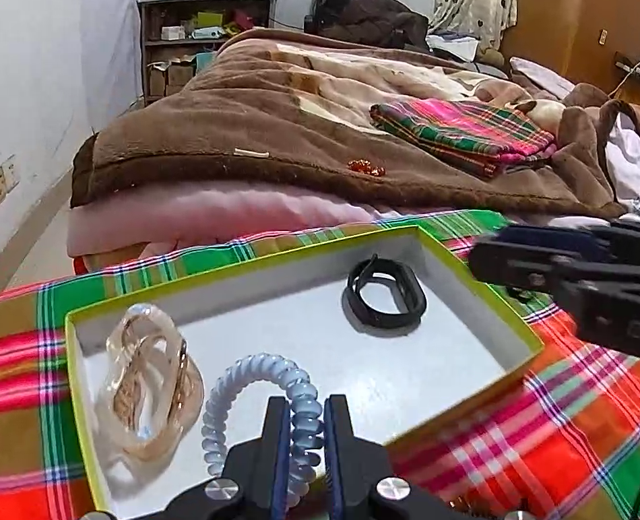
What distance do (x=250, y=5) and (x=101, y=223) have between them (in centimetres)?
205.2

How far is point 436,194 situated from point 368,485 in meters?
0.489

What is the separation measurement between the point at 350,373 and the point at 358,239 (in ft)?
0.361

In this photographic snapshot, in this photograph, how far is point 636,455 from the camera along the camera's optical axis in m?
0.210

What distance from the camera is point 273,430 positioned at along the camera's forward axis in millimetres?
96

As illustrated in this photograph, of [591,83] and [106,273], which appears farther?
[591,83]

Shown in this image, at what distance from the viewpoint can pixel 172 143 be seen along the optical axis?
1.469 ft

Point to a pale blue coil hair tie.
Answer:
(243, 376)

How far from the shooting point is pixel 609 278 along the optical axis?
12.1 cm

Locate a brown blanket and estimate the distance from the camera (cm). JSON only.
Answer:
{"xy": [257, 134], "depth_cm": 51.1}

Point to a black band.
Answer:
(385,299)

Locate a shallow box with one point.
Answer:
(472, 282)

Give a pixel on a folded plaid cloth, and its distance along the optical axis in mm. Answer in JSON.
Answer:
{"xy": [465, 134], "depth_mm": 709}

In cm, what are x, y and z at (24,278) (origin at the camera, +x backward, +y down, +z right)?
(-98.1, 3.2, -85.3)

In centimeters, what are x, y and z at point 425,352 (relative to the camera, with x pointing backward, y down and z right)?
(-27.2, 6.2, 7.2)

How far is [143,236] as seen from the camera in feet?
1.441

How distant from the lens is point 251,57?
0.953 m

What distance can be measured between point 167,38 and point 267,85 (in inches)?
64.79

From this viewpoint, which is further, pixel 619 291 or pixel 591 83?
pixel 591 83

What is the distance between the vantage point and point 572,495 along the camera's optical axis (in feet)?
0.620

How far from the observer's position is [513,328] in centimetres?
26.8

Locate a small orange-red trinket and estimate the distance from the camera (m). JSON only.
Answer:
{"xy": [368, 168], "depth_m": 0.566}

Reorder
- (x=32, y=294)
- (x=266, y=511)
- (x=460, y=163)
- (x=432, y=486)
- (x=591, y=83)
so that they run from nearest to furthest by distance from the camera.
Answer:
(x=266, y=511) < (x=432, y=486) < (x=32, y=294) < (x=460, y=163) < (x=591, y=83)
